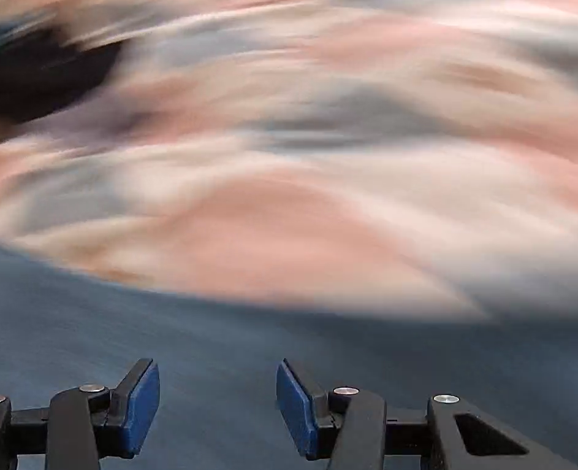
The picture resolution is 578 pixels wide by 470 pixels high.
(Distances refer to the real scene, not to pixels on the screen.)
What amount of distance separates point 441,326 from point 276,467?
11.2cm

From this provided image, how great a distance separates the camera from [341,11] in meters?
0.512

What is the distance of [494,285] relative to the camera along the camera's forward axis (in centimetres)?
24.4

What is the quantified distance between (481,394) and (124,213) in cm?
32.1

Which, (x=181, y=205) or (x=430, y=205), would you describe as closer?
(x=430, y=205)

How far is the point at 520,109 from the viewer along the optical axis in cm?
33.2

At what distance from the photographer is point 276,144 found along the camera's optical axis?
0.386 meters

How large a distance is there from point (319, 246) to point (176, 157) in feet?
0.645

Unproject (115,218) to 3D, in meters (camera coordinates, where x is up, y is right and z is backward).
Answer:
(0.016, -0.153, -0.389)

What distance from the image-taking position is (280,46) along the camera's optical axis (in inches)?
19.59

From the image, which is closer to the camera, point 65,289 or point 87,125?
point 65,289

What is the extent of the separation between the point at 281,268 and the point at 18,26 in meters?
0.735

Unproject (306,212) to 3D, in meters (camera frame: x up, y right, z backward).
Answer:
(0.016, 0.013, -0.322)

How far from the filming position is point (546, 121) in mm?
318

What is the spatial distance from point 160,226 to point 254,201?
0.082 meters

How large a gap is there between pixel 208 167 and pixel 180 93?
16.8cm

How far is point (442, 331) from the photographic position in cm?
23.1

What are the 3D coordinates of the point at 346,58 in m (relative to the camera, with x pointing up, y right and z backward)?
(0.177, 0.062, -0.440)

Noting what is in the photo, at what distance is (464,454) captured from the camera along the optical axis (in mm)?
70

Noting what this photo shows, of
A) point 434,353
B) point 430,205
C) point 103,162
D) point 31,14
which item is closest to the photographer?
point 434,353

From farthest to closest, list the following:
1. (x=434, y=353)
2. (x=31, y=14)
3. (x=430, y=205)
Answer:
(x=31, y=14), (x=430, y=205), (x=434, y=353)

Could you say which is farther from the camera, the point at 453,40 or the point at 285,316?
the point at 453,40

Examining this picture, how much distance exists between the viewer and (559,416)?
0.586 feet
